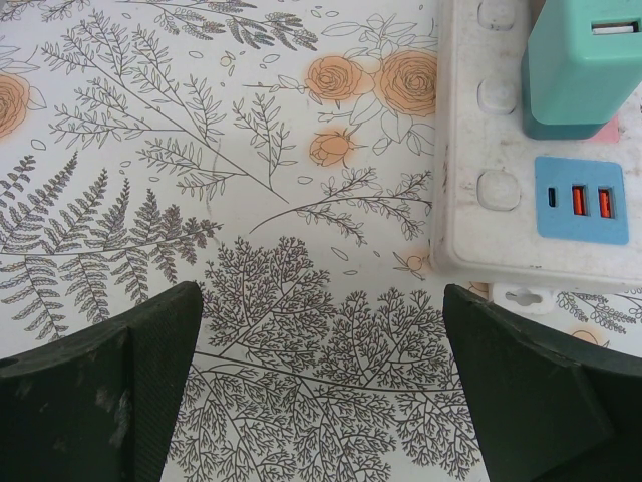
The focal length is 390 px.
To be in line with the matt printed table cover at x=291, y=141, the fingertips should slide 1.5 centimeters to the left.
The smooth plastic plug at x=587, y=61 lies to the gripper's right.
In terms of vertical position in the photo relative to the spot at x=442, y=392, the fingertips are further up.
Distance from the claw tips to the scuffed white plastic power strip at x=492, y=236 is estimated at 6.7 centimeters.
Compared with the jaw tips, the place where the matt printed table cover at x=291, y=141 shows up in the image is higher.
